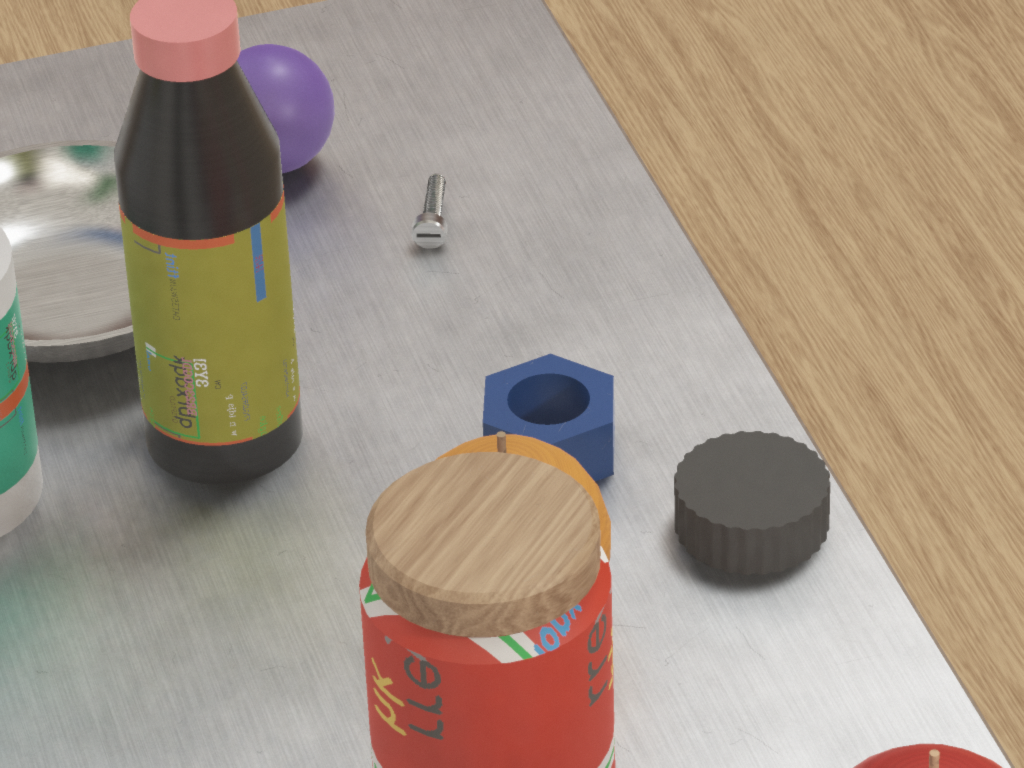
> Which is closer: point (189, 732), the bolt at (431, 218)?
point (189, 732)
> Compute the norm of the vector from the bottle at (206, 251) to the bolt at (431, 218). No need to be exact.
15 cm
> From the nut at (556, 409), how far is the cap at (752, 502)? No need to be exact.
8 cm
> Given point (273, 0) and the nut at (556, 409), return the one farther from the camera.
point (273, 0)
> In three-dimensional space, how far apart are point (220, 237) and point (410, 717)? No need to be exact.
18 cm
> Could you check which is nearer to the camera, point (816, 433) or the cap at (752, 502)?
the cap at (752, 502)
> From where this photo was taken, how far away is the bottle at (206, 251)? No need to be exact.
113 cm
